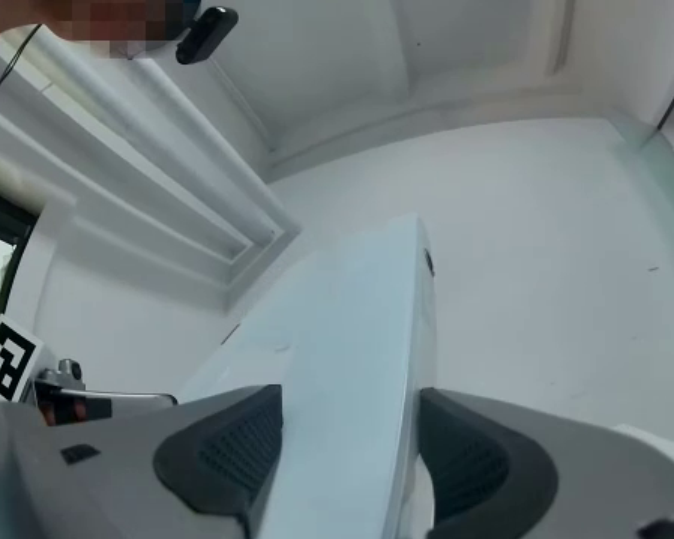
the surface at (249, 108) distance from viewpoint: 1.64 metres
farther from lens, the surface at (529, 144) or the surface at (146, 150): The surface at (529, 144)
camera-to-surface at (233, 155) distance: 0.82 metres
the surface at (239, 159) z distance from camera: 0.85 metres
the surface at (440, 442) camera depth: 0.06 metres
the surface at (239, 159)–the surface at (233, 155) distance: 0.04 metres
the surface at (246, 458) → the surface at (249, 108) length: 2.24 metres
